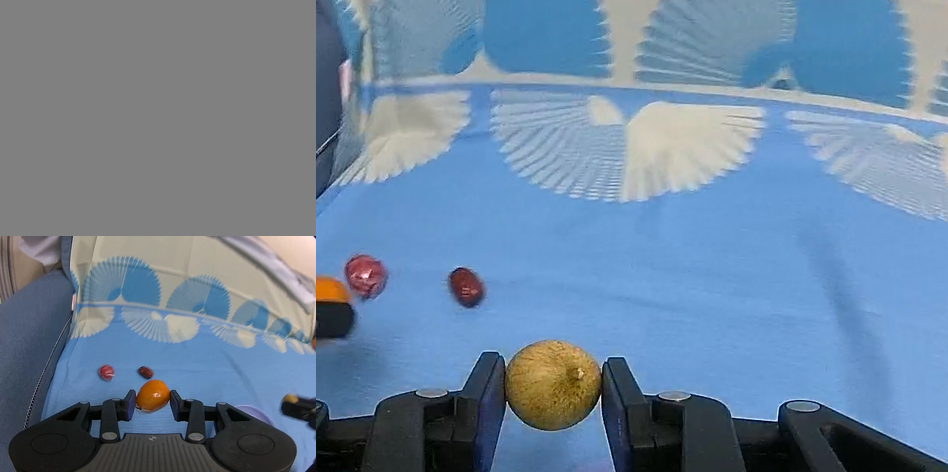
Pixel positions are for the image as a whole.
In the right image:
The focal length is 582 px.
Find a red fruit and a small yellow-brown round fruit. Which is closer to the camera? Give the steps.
Red fruit: pixel (367, 275), depth: about 42.8 cm
Small yellow-brown round fruit: pixel (554, 385), depth: about 12.6 cm
Depths: 12.6 < 42.8
Closer: small yellow-brown round fruit
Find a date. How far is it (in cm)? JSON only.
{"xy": [467, 286], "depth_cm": 41.2}
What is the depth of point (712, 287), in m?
0.40
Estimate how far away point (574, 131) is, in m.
0.56
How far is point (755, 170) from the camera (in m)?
0.48
